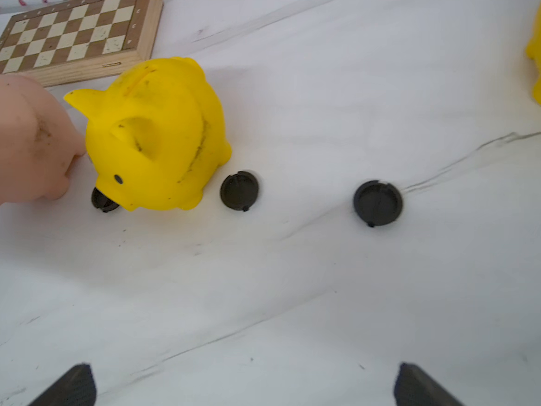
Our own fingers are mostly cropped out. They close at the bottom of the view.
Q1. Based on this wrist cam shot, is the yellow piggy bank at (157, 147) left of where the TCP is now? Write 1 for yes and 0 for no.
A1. 1

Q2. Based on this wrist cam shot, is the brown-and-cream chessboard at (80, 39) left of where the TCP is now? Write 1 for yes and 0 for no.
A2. 1

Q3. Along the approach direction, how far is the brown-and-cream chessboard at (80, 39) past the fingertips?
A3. That'd be 38.1 centimeters.

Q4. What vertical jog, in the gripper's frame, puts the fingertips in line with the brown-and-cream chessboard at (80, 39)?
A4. Shift 9.0 centimeters up.

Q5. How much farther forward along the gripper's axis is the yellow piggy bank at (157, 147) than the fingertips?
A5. 13.9 centimeters from the fingertips.

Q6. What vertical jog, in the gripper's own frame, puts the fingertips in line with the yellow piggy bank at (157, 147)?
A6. Move the gripper 2.9 centimeters up.

